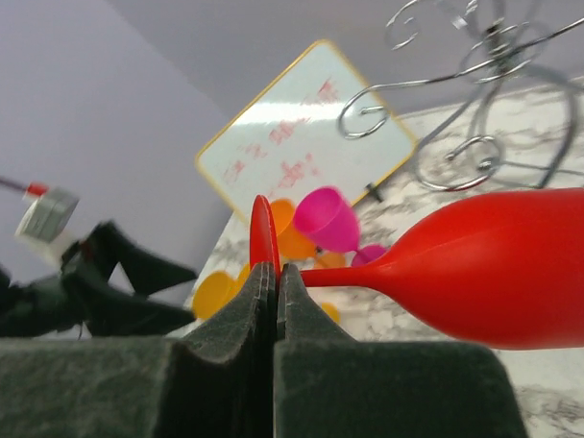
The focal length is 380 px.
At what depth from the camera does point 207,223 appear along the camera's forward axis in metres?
1.038

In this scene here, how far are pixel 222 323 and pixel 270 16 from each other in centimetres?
76.9

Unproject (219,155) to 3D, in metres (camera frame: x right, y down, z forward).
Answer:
(-0.144, -0.127, 0.750)

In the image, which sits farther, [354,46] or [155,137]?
[155,137]

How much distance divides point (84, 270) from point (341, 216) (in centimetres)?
32.2

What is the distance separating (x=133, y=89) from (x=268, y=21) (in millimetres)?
383

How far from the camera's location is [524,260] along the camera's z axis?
0.463ft

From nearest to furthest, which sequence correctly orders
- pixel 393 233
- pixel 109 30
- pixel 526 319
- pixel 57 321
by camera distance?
pixel 526 319 < pixel 57 321 < pixel 393 233 < pixel 109 30

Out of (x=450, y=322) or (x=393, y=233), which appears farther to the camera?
(x=393, y=233)

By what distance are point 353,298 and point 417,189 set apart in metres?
0.226

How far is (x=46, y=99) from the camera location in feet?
2.553

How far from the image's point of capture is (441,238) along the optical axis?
157 millimetres

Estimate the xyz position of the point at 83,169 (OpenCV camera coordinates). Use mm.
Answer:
(-458, -109, 823)

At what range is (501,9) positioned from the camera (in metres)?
0.557

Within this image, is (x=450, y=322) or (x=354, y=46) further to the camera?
(x=354, y=46)

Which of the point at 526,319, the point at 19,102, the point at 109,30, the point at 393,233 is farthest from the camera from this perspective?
the point at 109,30

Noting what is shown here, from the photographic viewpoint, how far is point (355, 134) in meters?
0.704

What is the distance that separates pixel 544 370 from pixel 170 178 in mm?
855

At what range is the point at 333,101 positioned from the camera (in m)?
0.707

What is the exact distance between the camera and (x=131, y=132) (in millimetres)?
900

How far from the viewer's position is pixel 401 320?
1.813 feet

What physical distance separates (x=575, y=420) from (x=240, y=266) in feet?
2.143

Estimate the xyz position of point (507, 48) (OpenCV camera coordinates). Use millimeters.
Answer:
(148, -117, 255)
